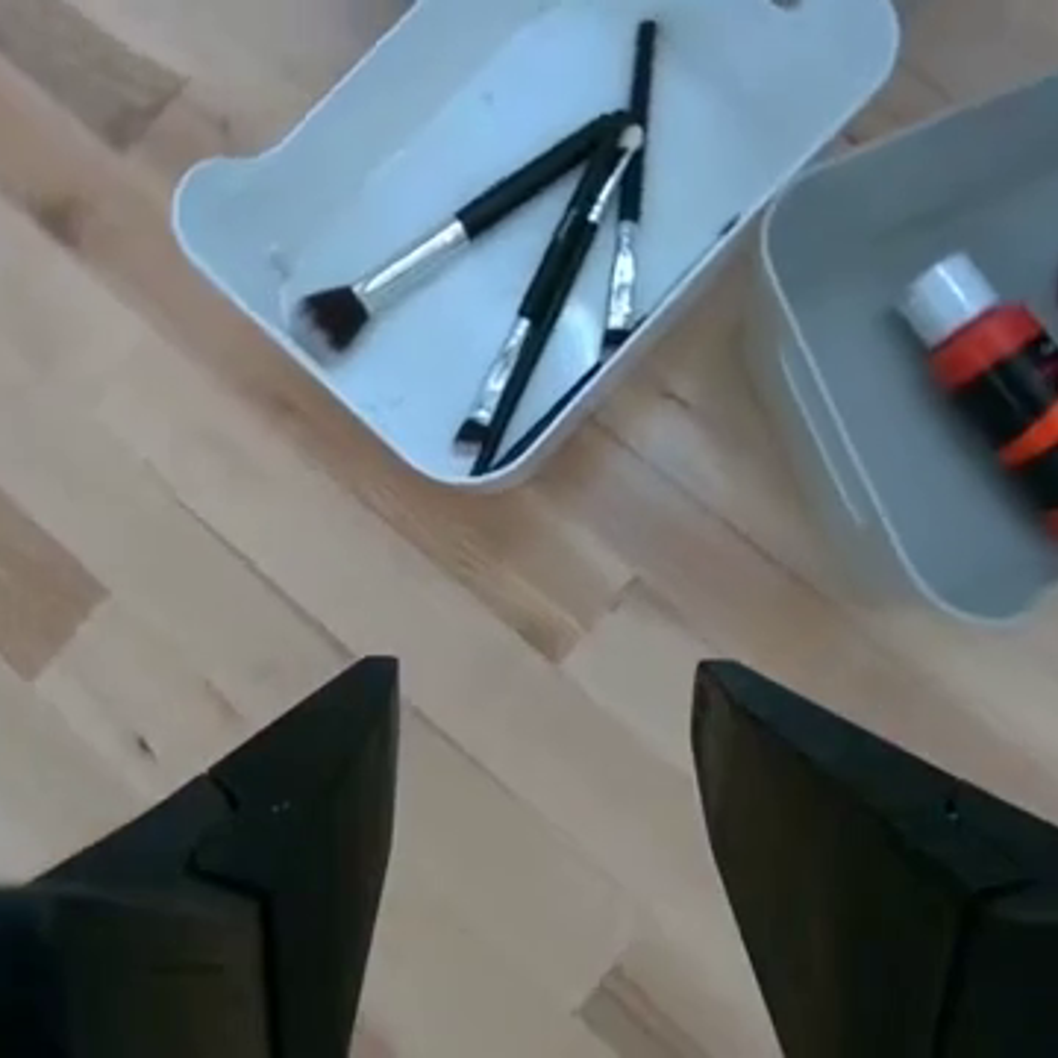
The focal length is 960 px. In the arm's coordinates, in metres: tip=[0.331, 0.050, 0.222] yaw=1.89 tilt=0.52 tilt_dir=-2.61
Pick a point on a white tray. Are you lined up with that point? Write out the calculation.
White tray: at (489, 74)
Spot straight below the gripper: (566, 684)
Offset right in the picture ≈ -0.027 m
Offset up in the picture ≈ 0.232 m
Picture right, in the arm's axes = (cos(yaw), sin(yaw)) = (cos(1.89), sin(1.89)) = (-0.314, 0.949)
Picture up, in the arm's axes = (-sin(yaw), cos(yaw)) = (-0.949, -0.314)
Move = offset right × picture right + offset up × picture up = -0.027 × (-0.314, 0.949) + 0.232 × (-0.949, -0.314) = (-0.212, -0.098) m
Goal = tip + move = (0.331, 0.050) + (-0.212, -0.098) = (0.119, -0.048) m
Length of the move = √((-0.212)² + (-0.098)²) = 0.234 m
Lined up (within 0.02 m)? 0.234 ≥ 0.02, so no
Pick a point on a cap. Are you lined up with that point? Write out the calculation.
Cap: at (950, 295)
Spot straight below the gripper: (566, 684)
Offset right in the picture ≈ 0.128 m
Offset up in the picture ≈ 0.128 m
Picture right, in the arm's axes = (cos(yaw), sin(yaw)) = (cos(1.89), sin(1.89)) = (-0.314, 0.949)
Picture up, in the arm's axes = (-sin(yaw), cos(yaw)) = (-0.949, -0.314)
Move = offset right × picture right + offset up × picture up = 0.128 × (-0.314, 0.949) + 0.128 × (-0.949, -0.314) = (-0.162, 0.081) m
Goal = tip + move = (0.331, 0.050) + (-0.162, 0.081) = (0.169, 0.131) m
Length of the move = √((-0.162)² + 0.081²) = 0.181 m
Lined up (within 0.02 m)? 0.181 ≥ 0.02, so no
